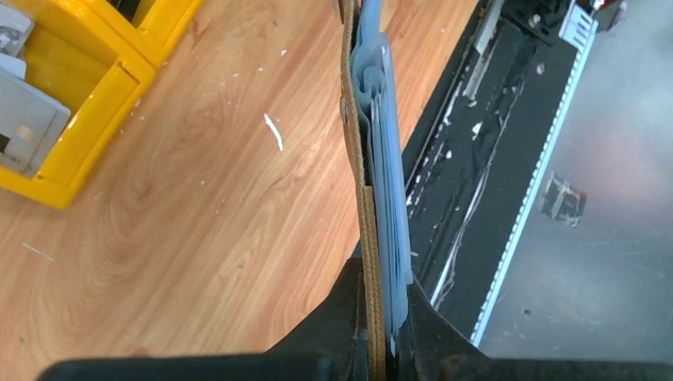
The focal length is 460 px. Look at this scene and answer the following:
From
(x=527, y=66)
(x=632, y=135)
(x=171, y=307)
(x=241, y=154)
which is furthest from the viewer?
(x=632, y=135)

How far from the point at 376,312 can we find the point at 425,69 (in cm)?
39.4

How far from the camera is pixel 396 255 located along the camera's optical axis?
94mm

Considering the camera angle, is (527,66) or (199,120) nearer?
(199,120)

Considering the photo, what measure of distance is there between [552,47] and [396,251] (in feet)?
1.609

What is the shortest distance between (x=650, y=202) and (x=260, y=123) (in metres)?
0.456

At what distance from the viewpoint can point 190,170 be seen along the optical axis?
0.385 meters

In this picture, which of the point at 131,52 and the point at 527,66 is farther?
the point at 527,66

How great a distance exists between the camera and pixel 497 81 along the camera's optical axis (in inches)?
18.61

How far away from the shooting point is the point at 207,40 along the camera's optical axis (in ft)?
1.317

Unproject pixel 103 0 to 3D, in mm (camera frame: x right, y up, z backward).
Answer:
(-145, 119, -313)

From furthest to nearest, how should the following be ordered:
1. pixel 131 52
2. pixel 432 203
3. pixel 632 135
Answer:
pixel 632 135 → pixel 432 203 → pixel 131 52

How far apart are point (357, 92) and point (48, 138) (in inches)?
12.56

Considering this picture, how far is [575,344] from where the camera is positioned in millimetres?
458

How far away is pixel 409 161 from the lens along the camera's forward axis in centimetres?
43.8

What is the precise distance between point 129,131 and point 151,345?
16.6 centimetres

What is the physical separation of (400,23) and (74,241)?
1.103 feet

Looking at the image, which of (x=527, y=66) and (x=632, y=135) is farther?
(x=632, y=135)

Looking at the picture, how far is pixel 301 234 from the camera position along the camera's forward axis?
40.2 cm

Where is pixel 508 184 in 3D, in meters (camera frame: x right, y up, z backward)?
(0.177, 0.006, -0.459)

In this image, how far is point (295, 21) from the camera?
424 millimetres

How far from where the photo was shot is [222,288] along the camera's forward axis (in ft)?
1.245

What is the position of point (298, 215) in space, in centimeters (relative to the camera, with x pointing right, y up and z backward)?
(-3.1, -2.2, -40.3)
